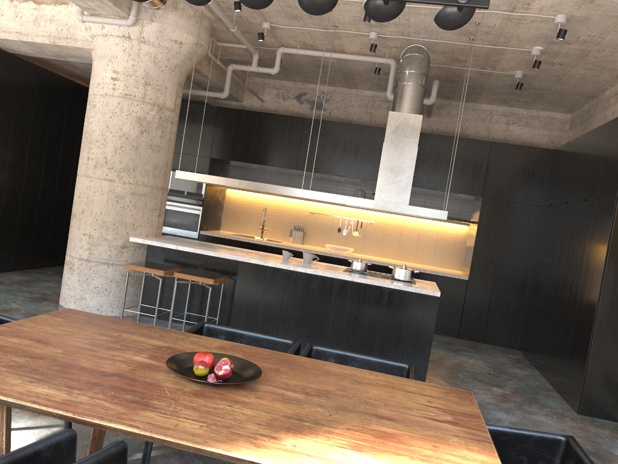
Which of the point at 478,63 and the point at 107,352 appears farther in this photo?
the point at 478,63

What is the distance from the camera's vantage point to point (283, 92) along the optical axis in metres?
9.63

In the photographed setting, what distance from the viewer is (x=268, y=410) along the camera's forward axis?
2142mm

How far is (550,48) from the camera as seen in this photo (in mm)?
6033

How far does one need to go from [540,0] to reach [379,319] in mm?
3407

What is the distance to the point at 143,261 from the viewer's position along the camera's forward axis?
613 centimetres

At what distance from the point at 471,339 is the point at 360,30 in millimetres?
4757

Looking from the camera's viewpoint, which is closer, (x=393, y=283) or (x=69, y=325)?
(x=69, y=325)

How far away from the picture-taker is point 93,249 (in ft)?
20.2

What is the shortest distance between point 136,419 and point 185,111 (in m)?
7.64

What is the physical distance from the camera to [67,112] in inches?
335

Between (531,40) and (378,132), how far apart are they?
286 cm

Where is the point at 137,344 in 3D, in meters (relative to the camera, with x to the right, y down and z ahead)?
(-0.88, 0.58, 2.74)

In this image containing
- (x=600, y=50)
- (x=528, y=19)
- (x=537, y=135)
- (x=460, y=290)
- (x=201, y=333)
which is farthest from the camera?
(x=537, y=135)

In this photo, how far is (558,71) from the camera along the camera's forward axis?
677 cm

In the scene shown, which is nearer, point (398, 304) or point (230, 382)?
point (230, 382)

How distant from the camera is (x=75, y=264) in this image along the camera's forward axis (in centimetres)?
622

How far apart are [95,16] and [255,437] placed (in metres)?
5.37

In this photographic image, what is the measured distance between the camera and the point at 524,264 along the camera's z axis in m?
7.97

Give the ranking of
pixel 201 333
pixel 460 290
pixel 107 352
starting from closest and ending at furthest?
pixel 107 352 → pixel 201 333 → pixel 460 290

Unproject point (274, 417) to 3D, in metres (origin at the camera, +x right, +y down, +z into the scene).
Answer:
(-0.13, 0.72, 2.08)

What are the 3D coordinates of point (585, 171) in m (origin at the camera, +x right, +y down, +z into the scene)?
(3.24, -0.70, 6.28)

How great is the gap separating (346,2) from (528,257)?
464cm
